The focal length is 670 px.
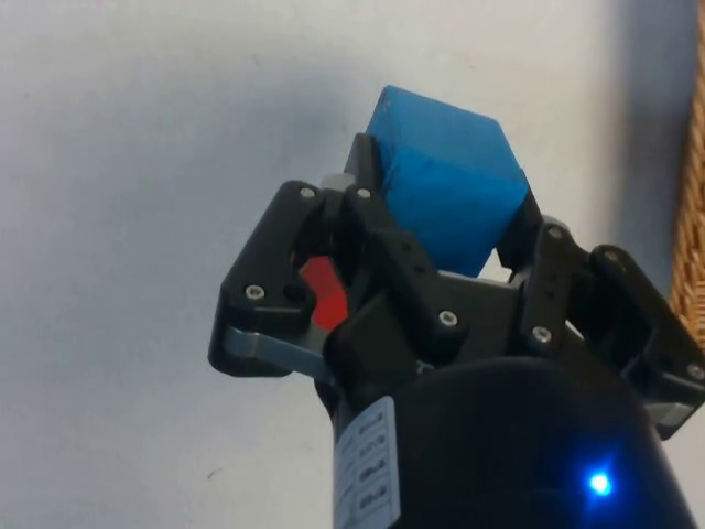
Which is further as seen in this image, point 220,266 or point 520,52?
point 220,266

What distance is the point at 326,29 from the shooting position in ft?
1.07

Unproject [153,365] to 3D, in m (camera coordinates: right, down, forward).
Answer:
(-0.137, 0.060, 0.457)

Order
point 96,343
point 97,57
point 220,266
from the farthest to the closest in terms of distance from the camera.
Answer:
point 96,343 → point 220,266 → point 97,57

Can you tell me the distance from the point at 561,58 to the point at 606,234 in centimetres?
12.6

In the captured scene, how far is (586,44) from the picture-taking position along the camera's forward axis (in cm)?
34.6

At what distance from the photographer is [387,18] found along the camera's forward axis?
1.074 feet

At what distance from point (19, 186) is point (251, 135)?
0.422ft

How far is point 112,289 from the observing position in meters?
0.41

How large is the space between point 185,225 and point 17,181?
9.0 centimetres

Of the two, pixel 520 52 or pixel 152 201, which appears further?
pixel 152 201

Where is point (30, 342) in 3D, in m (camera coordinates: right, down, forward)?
(-0.208, 0.042, 0.433)

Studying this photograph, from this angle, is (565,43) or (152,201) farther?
(152,201)

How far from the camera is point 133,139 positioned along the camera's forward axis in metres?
0.35

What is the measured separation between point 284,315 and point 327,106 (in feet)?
0.75

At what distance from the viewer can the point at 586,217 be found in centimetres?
41.6

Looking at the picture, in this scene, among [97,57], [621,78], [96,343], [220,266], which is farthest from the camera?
[96,343]

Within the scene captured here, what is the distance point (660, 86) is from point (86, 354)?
383mm

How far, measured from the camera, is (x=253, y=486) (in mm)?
554

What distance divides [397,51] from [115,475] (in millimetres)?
389

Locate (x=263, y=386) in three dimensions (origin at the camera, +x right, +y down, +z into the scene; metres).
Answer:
(-0.065, 0.079, 0.481)

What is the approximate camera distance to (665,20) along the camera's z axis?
0.34 m

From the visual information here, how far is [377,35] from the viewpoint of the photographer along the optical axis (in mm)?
332
